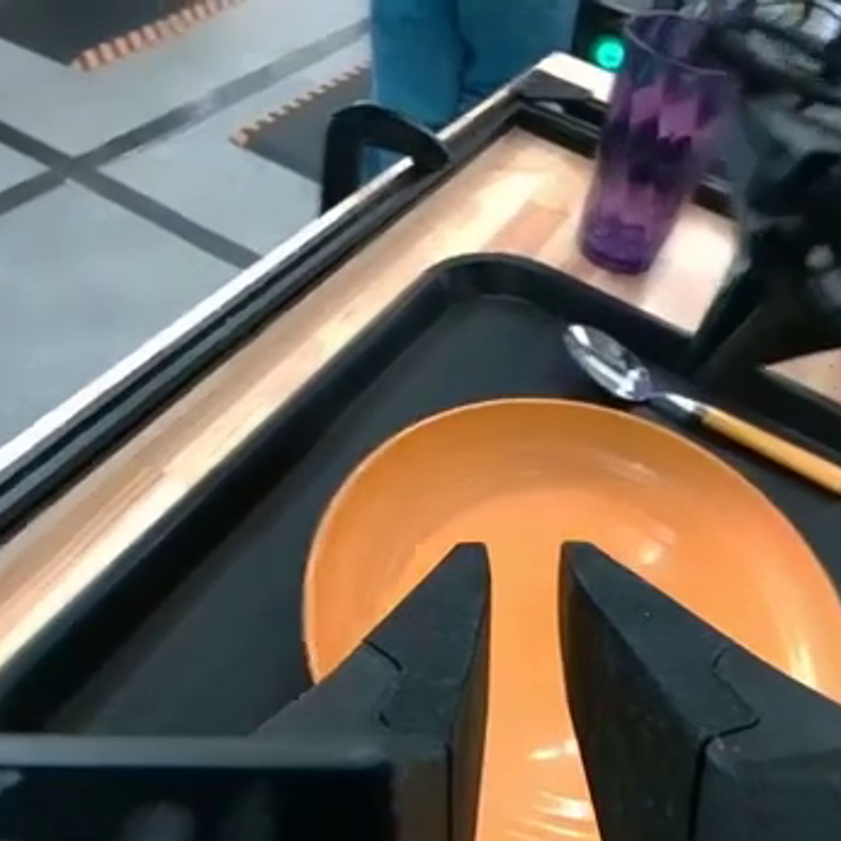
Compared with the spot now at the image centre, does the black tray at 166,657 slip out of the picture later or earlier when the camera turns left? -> later
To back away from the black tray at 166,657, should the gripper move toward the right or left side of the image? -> right
